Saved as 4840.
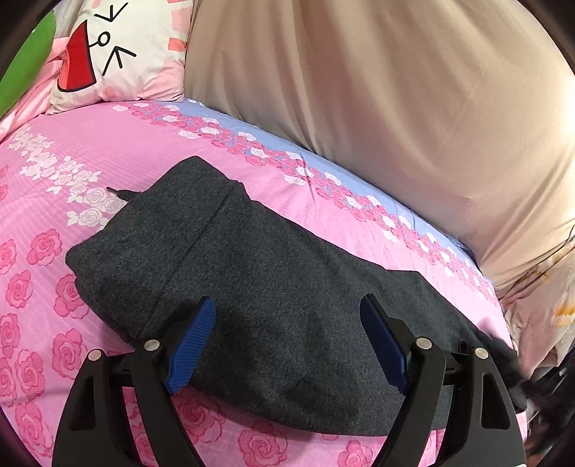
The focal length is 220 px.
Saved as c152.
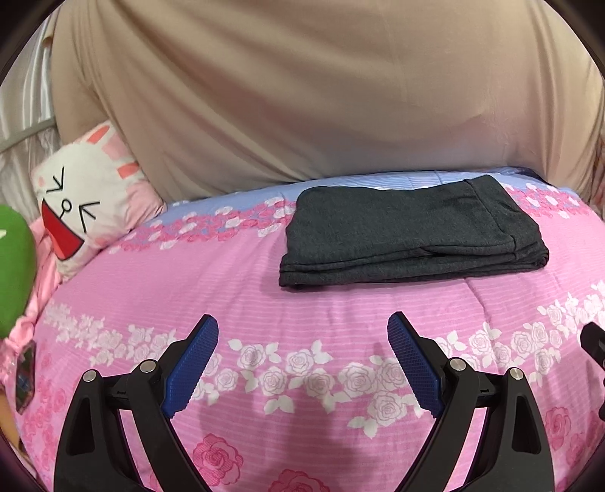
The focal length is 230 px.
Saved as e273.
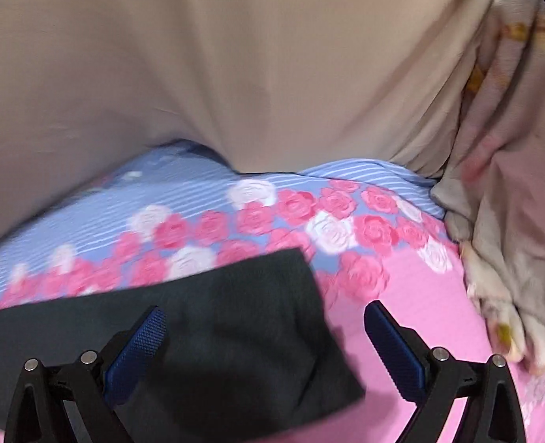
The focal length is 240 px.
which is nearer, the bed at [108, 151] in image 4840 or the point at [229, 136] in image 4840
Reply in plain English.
Pretty sure it's the bed at [108, 151] in image 4840.

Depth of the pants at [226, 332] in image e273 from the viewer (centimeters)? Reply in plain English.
The pants at [226, 332] in image e273 sits about 12.8 centimeters away.

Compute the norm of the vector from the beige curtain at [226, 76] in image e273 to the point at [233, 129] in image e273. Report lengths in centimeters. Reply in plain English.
My estimate is 5.1 centimeters.

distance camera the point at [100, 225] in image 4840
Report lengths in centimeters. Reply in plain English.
13.7 centimeters.

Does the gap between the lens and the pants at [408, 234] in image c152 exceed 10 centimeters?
yes

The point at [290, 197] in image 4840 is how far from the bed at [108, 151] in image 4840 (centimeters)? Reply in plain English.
Around 25.6 centimeters, point to point.

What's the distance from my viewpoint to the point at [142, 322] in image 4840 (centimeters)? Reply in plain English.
8.9 centimeters.

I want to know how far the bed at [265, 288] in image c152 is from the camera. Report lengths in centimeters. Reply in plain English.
24.1 centimeters.

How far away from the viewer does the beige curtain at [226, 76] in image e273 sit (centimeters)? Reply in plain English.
Somewhere near 15.1 centimeters.

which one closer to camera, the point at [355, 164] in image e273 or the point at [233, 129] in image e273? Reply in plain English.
The point at [233, 129] in image e273 is the nearer one.

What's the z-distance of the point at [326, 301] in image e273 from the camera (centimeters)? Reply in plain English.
It's roughly 14.2 centimeters from the lens.

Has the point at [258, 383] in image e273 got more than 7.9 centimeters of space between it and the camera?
yes

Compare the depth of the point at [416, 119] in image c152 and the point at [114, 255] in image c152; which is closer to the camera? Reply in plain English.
Closer: the point at [416, 119] in image c152

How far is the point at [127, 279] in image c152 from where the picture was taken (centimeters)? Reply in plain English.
Somewhere near 30.6 centimeters.

